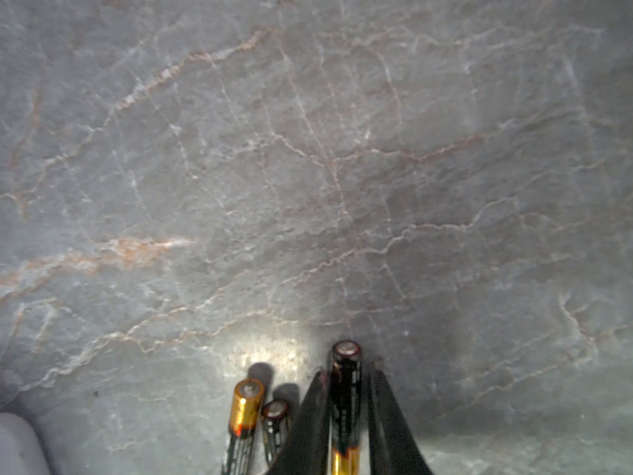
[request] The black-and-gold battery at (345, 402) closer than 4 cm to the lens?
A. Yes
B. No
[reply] B.
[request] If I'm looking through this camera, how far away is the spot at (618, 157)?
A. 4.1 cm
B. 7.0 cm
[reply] B.
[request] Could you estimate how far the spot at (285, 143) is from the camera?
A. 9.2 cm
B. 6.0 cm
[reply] A.
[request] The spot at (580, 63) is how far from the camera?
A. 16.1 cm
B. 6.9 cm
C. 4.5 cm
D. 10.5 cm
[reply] B.
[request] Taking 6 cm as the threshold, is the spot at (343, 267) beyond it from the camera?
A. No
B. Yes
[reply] B.
